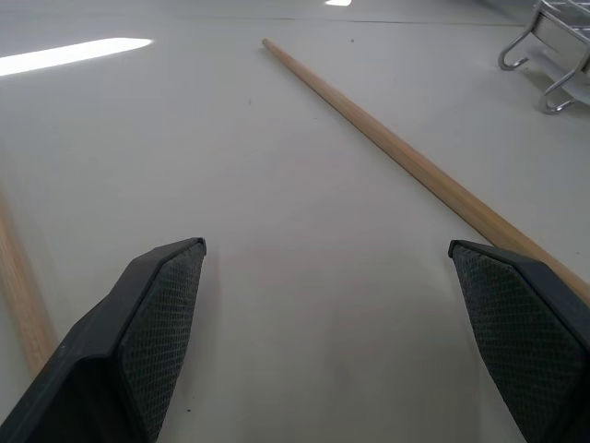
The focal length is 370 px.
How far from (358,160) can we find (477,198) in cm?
4.9

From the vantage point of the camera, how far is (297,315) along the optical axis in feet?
0.337

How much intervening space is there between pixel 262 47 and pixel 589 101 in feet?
0.620

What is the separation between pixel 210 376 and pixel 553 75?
0.219 metres

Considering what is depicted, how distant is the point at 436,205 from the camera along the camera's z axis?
13.5 cm

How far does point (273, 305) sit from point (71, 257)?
6.4 cm

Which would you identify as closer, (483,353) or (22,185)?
(483,353)

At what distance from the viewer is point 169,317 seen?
0.075 metres

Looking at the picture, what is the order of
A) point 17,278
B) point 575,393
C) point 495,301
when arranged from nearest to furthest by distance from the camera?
point 575,393
point 495,301
point 17,278

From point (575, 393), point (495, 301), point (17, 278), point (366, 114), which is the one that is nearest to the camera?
point (575, 393)

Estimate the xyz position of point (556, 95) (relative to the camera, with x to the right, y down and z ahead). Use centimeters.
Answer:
(14.3, -6.9, 19.6)

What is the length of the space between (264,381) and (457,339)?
0.052 meters

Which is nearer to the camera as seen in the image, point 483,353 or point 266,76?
point 483,353

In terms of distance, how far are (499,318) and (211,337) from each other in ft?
0.229

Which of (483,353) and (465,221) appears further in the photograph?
(465,221)

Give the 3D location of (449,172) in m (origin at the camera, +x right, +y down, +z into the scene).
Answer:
(0.064, -0.021, 0.150)

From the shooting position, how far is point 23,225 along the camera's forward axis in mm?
120

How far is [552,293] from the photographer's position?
0.065 metres

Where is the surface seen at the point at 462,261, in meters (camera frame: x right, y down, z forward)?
(0.044, 0.010, 0.095)

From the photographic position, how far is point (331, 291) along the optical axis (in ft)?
0.354

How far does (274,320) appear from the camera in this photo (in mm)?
101

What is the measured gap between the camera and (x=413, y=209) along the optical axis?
13.3 cm

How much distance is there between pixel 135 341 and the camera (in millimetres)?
61
